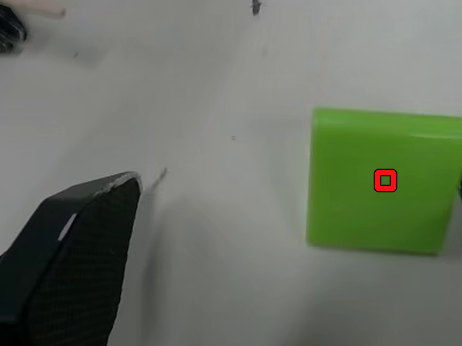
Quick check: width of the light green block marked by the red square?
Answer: It measures about 29 millimetres.
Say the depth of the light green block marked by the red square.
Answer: Roughly 88 millimetres from the viewpoint.
